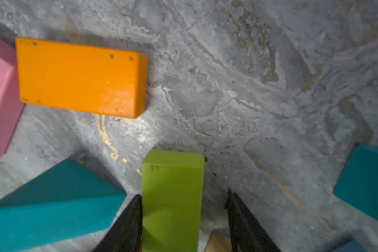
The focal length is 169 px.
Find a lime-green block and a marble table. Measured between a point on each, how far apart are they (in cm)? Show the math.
Lime-green block: at (171, 189), depth ≈ 7.7 cm
Marble table: at (266, 65), depth ≈ 8.4 cm
Offset in the image plane ≈ 7.2 cm
Depth offset = 8.4 - 7.7 = 0.7 cm
Total distance = sqrt(offset in the image plane^2 + depth offset^2) = sqrt(7.2^2 + 0.7^2) = 7.2 cm
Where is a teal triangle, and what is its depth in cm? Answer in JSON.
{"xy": [52, 203], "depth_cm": 7.4}
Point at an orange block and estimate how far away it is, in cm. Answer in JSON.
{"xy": [80, 77], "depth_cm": 7.8}
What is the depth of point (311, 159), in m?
0.089
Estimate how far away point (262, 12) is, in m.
0.080
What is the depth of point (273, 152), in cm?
9.0
